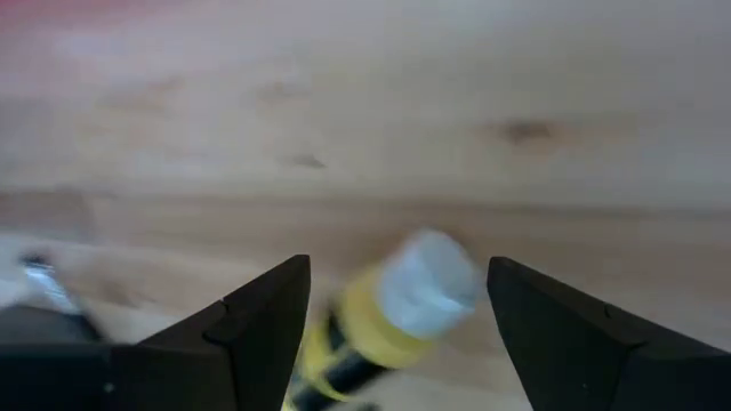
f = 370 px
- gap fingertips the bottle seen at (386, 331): 2.2 cm
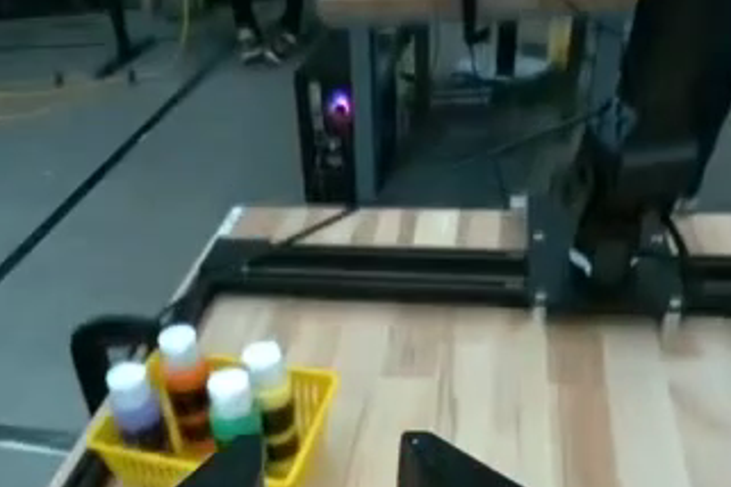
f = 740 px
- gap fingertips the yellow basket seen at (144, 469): 41.4 cm
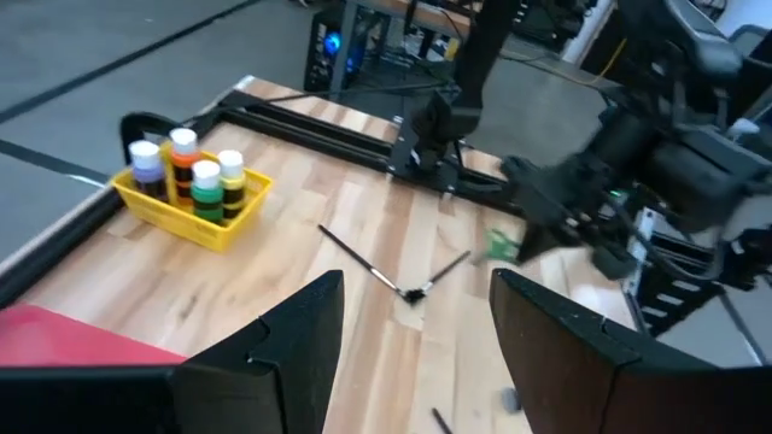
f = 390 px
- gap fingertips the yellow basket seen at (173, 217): 43.1 cm
